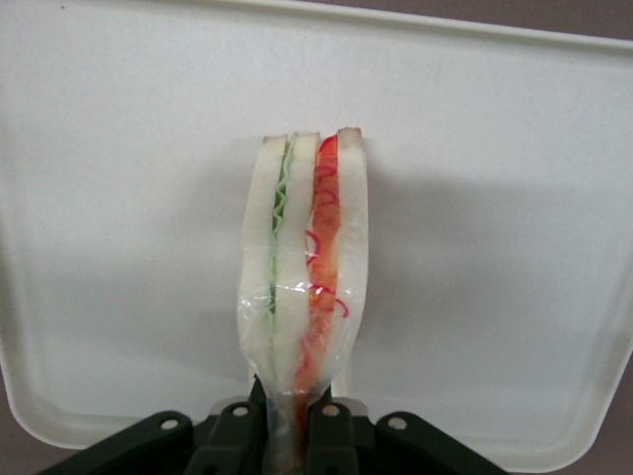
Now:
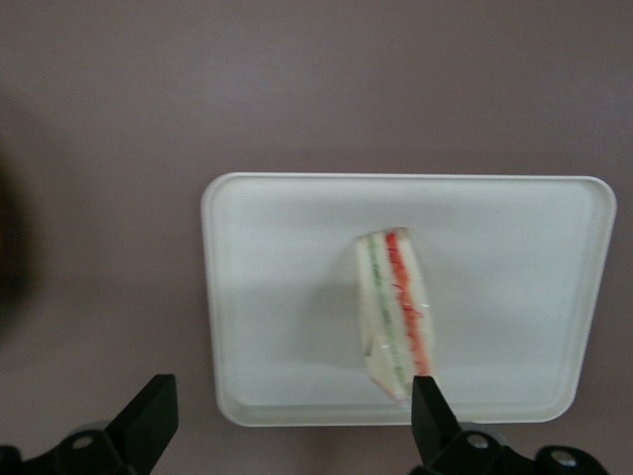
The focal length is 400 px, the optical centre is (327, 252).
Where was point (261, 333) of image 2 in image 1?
[84, 299]
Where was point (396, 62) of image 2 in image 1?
out of view
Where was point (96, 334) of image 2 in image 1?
out of view
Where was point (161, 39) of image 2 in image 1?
out of view
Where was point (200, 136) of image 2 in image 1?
out of view
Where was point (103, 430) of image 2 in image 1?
on the gripper
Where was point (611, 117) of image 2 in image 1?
out of view
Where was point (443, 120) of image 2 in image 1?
out of view
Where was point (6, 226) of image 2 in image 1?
out of view
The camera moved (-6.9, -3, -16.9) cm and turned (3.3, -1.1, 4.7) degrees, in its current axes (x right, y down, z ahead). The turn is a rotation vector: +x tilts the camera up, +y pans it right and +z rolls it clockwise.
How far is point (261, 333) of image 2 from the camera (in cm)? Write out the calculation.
In image 1: (84, 299)
Lens distortion: small
Corrected for the turn = (84, 299) rotated by (-3.3, 1.1, -4.7) degrees = (98, 341)
Parallax in x = 98 − 261 = -163 px
Pixels from centre = 98 − 327 = -229 px
Depth = (focal length × move right − pixels from centre × move ahead) ÷ parallax = (400 × (-6.9) − (-229) × (-16.9)) ÷ (-163) = (-2760 − 3870.1) ÷ (-163) = -6630.1 ÷ (-163) = 40.7 cm
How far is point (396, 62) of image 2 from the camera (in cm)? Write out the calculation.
In image 1: out of view, so can't triangulate
Depth ≈ 33.6 cm
